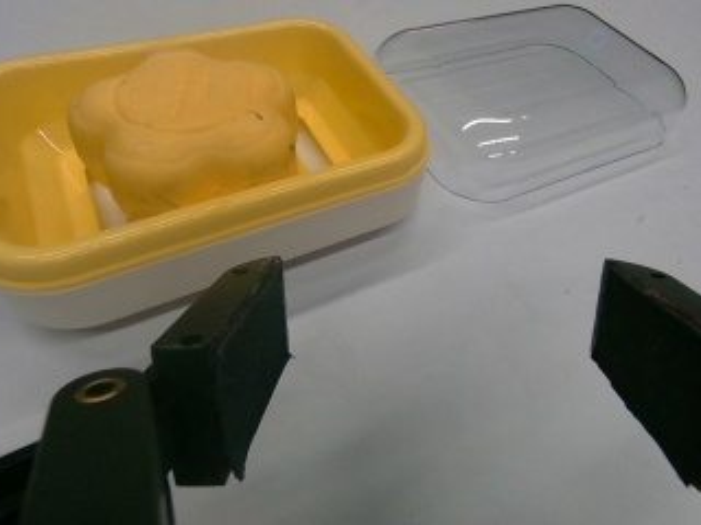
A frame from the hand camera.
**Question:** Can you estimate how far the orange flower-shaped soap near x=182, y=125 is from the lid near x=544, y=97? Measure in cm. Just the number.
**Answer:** 17.7

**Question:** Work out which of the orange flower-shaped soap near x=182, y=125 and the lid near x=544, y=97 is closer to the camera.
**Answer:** orange flower-shaped soap

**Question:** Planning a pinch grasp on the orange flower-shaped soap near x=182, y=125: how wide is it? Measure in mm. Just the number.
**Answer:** 63

